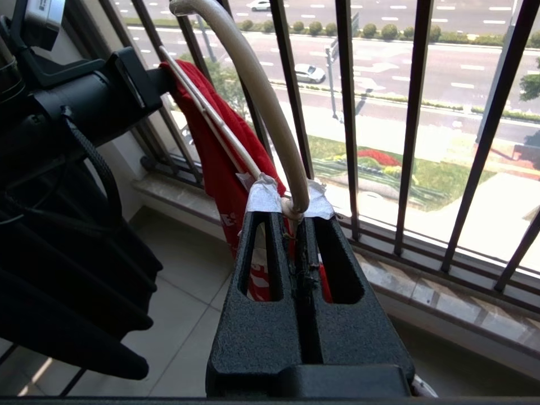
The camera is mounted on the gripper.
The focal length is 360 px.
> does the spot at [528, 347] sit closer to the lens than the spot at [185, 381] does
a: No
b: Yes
b
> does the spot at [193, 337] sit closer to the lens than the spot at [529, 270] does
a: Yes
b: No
b
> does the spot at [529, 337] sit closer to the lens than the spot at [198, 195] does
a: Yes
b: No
a
